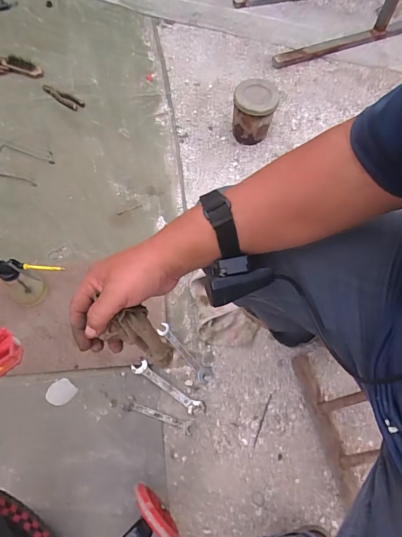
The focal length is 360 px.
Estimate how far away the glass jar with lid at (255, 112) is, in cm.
105.6
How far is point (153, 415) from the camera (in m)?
0.739
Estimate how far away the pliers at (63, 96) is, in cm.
115.5
